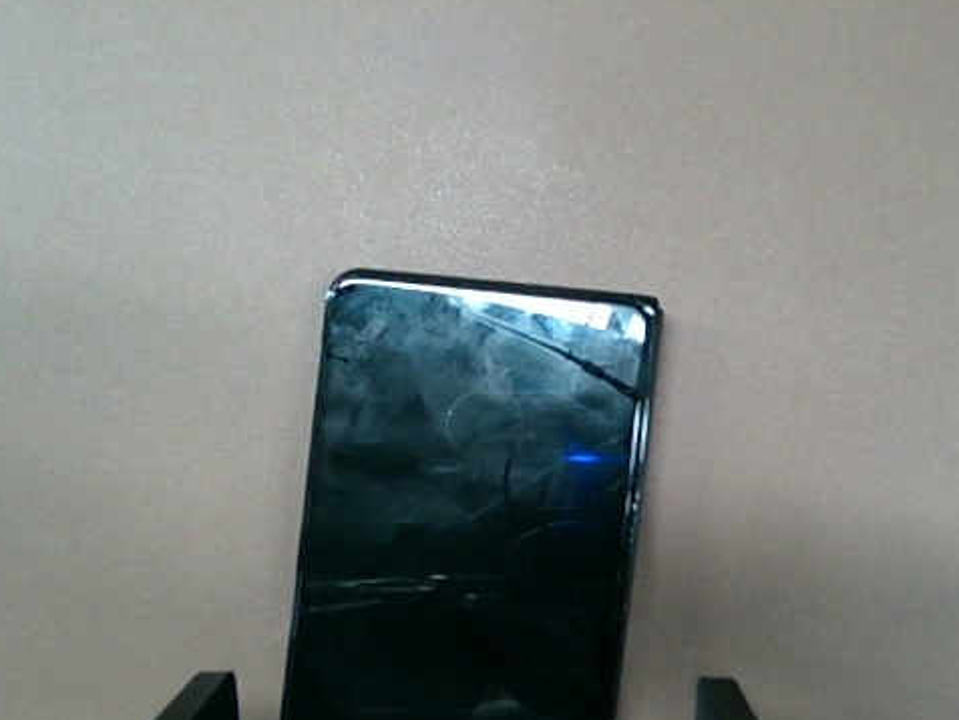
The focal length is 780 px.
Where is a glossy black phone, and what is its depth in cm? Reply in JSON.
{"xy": [483, 409], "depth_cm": 16.9}
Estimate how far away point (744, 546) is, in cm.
17.1
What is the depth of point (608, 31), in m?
0.172
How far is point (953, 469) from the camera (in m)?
0.167
